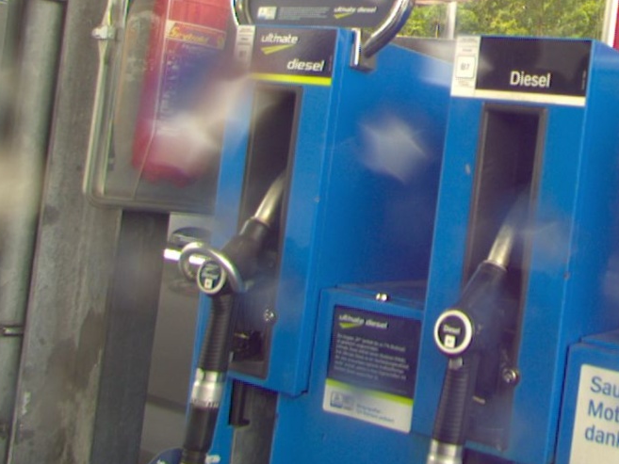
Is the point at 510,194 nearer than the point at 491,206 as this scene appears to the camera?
Yes

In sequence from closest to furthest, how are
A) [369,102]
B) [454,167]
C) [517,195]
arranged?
[369,102]
[454,167]
[517,195]

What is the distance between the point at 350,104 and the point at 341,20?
0.18 m

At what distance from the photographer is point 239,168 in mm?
1974

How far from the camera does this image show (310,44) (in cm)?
144

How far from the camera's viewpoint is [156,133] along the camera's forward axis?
1.80 metres

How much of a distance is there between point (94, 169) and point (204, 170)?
0.96 feet

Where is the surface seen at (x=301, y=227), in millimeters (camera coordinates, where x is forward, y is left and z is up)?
(2920, 19, 16)

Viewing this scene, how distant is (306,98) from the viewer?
1.37 metres

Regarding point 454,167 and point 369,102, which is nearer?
point 369,102

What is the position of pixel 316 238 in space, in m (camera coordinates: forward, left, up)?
(3.02, -0.03, -0.02)

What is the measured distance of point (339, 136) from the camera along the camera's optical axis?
1.45 meters

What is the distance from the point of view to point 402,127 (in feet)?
4.65

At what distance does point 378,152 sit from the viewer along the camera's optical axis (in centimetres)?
145

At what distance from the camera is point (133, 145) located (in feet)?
5.96

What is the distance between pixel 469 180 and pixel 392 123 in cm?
23

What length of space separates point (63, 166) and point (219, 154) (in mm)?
337

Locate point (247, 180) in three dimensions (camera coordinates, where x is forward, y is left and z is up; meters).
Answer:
(2.01, 0.13, 0.11)

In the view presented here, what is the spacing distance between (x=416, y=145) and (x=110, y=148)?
67cm

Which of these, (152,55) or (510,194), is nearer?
(510,194)

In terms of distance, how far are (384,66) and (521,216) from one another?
2.11ft

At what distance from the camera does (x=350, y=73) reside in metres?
1.39

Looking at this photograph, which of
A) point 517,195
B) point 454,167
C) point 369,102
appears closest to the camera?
point 369,102
